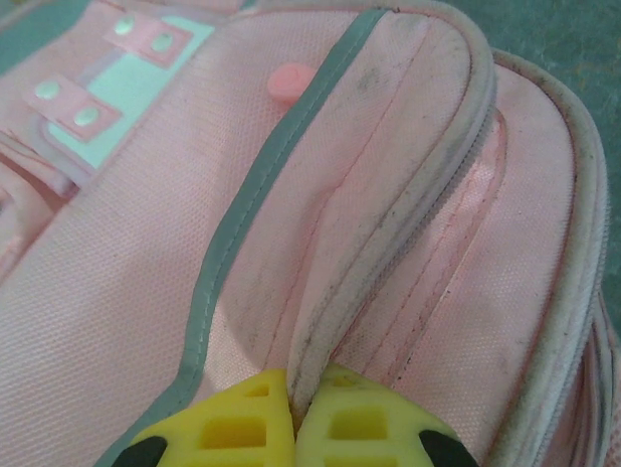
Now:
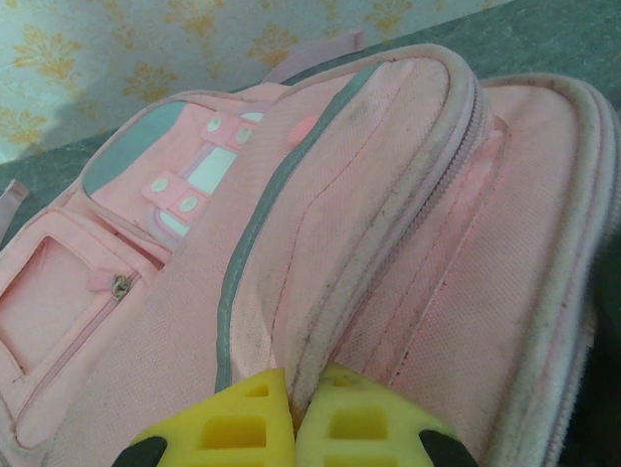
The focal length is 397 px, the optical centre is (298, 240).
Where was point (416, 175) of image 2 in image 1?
moved
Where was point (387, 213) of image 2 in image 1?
moved
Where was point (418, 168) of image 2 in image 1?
moved
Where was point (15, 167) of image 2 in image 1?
out of view
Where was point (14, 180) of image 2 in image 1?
out of view
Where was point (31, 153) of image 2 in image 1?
out of view
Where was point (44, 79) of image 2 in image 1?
out of view
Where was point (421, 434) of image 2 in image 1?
on the gripper
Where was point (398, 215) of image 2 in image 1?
moved
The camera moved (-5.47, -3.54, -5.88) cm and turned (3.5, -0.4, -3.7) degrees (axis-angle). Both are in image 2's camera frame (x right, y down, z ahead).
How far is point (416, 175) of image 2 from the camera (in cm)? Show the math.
Match in image 1: it moved, so can't triangulate
Depth ≈ 9.2 cm
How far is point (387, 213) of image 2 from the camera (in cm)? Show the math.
Match in image 1: it moved, so can't triangulate
Depth ≈ 8.9 cm
